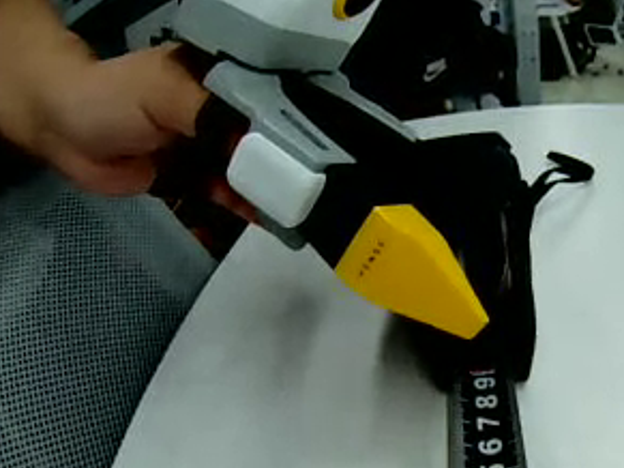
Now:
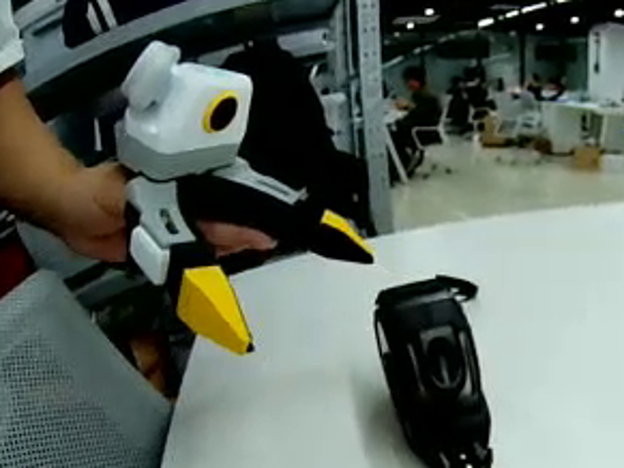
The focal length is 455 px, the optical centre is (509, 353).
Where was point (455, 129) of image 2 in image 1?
out of view
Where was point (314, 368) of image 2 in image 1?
hidden
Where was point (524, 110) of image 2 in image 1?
out of view
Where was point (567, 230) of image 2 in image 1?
out of view
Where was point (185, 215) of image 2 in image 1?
moved
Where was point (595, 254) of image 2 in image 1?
out of view
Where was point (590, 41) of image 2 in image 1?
out of view
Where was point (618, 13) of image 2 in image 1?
out of view
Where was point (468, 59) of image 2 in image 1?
out of view
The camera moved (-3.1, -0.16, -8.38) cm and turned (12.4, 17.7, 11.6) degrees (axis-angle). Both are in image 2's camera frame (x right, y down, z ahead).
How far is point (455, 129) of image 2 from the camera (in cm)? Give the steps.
Same point in image 1: out of view, so can't triangulate
Depth ≈ 487.6 cm
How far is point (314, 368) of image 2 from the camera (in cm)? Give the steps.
Same point in image 1: hidden, so can't triangulate
Depth ≈ 33.3 cm
